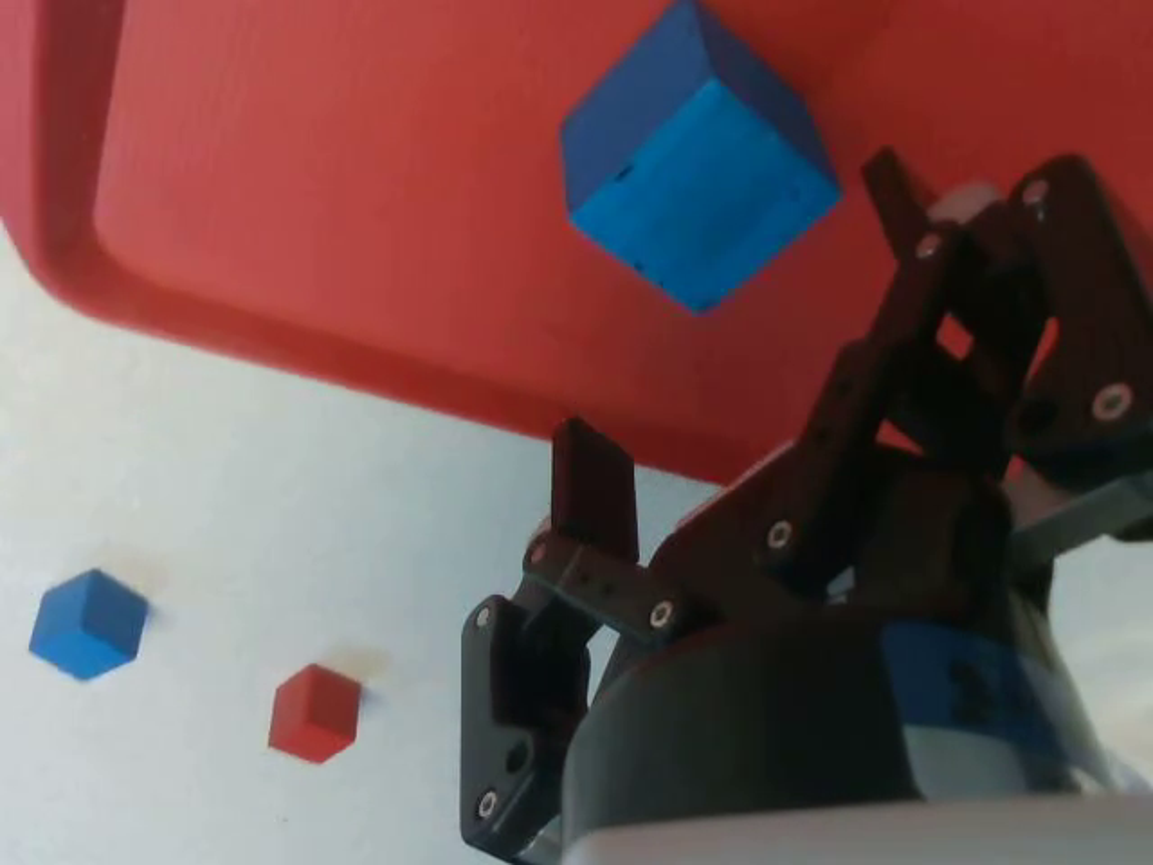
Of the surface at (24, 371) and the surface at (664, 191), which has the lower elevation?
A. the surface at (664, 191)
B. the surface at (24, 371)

B. the surface at (24, 371)

